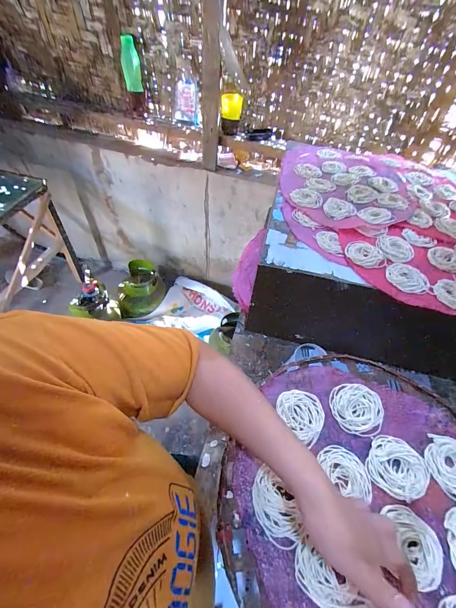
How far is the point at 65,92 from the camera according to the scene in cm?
123.5

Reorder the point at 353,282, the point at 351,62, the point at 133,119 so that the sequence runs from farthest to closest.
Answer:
the point at 133,119 → the point at 351,62 → the point at 353,282

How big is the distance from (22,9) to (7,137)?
50.1 centimetres

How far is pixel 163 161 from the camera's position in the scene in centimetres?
120.5

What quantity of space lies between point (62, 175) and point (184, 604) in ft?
5.42

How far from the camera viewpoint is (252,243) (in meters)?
0.98

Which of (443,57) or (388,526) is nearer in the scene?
(388,526)

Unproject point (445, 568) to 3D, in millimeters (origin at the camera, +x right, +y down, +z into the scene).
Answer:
(242, 295, 324)

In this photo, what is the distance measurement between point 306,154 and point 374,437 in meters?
0.77

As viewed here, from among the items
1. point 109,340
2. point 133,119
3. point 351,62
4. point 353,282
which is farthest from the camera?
point 133,119

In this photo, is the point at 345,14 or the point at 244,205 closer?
the point at 345,14

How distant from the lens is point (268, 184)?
115.6 centimetres

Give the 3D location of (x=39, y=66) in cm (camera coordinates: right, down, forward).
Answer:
(-76.8, -96.8, 118.0)

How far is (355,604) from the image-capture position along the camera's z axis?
289 mm

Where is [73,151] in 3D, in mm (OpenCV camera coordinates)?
(-685, -678, 1291)

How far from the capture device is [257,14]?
0.90 metres

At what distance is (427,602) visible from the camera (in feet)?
1.00

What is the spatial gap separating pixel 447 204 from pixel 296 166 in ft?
1.29

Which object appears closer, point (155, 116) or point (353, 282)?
point (353, 282)

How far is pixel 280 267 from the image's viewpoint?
22.09 inches

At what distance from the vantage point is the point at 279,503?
0.34 metres

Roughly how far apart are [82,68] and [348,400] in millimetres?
1491

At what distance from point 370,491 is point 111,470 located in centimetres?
32.1
